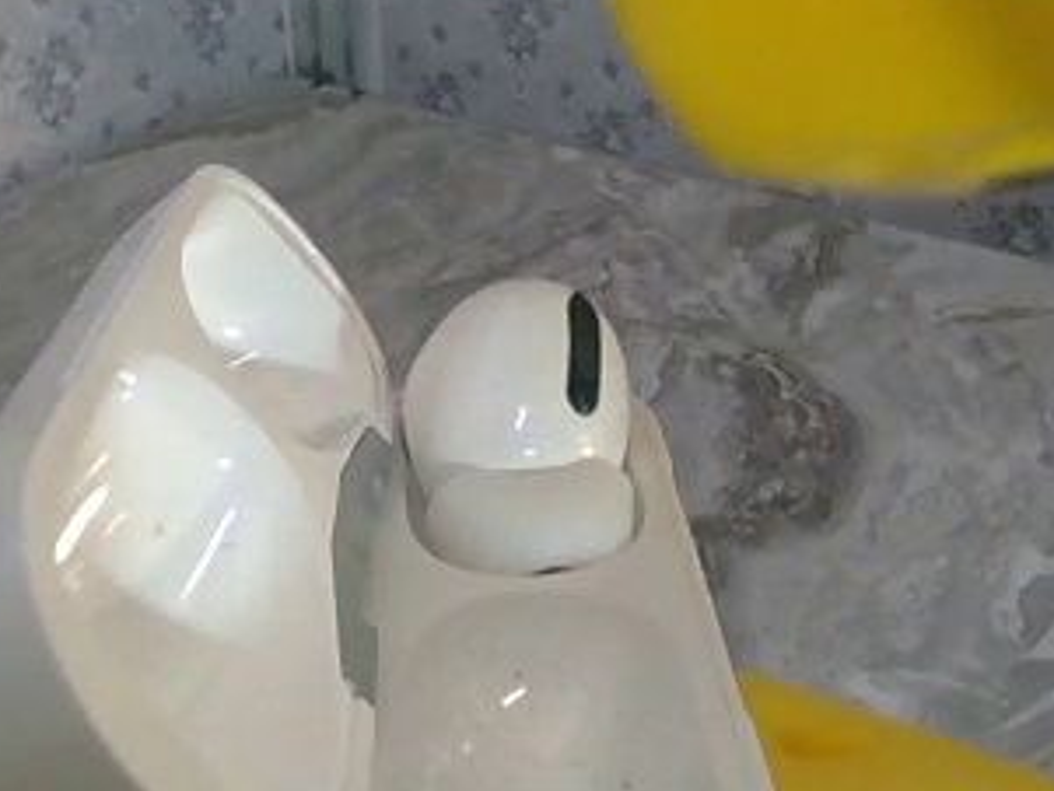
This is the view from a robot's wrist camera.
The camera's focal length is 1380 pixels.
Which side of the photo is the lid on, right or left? left
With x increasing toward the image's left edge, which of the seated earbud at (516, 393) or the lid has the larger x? the lid
